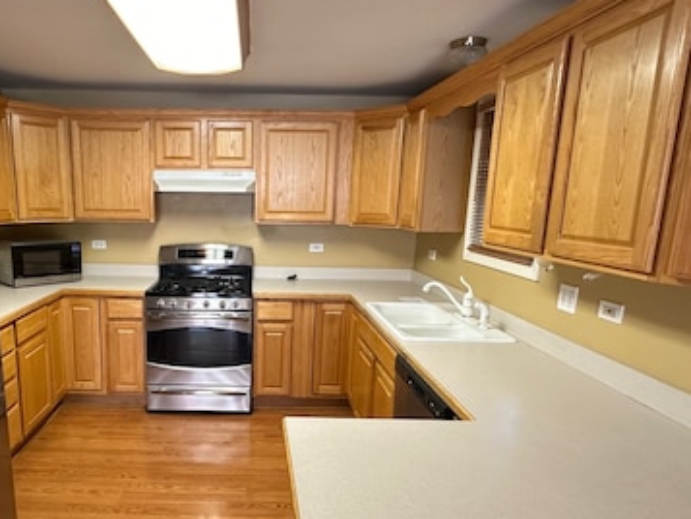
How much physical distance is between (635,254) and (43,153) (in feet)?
11.2

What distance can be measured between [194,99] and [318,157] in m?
1.06

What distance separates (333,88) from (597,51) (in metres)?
2.27

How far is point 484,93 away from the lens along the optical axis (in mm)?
2469

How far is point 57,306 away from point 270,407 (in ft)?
5.79

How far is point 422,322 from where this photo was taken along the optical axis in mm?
3015

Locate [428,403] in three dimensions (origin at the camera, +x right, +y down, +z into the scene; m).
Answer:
(0.30, 0.57, 1.92)

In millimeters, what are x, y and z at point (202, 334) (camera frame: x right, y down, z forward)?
(-1058, 549, 3263)

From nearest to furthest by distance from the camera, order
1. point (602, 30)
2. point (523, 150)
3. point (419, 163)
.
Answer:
point (602, 30)
point (523, 150)
point (419, 163)

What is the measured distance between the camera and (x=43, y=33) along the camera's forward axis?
87.2 inches

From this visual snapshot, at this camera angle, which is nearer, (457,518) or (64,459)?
(457,518)

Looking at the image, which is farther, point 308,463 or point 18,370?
point 18,370

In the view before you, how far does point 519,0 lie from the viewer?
2.21 m

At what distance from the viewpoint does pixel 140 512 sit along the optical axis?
84.4 inches

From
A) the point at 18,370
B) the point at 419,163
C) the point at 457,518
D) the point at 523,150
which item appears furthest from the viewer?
the point at 419,163

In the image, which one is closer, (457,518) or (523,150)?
(457,518)

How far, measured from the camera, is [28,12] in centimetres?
195

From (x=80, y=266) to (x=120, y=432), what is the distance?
4.56ft

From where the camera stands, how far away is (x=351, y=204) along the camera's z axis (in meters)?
3.73

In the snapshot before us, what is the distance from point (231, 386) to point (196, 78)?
224 centimetres

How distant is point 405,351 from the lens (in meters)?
2.21

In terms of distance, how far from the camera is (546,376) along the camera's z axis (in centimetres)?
201

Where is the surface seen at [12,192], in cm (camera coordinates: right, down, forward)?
(-228, -46, 288)
